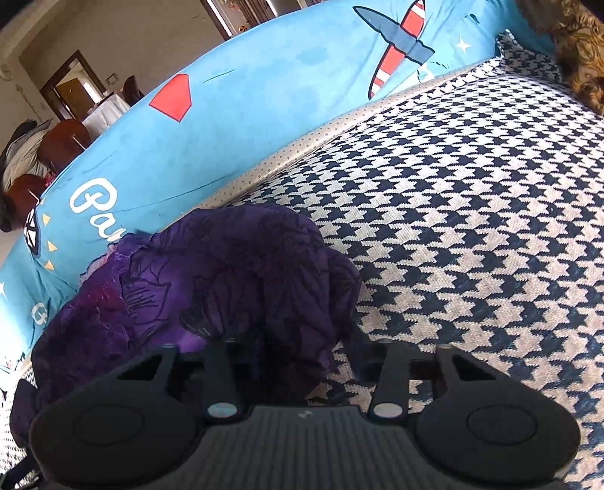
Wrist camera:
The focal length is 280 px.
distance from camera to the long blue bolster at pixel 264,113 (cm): 30.2
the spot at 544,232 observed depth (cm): 13.7
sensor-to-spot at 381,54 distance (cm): 28.4
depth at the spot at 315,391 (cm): 15.8
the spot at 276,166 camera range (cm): 31.1
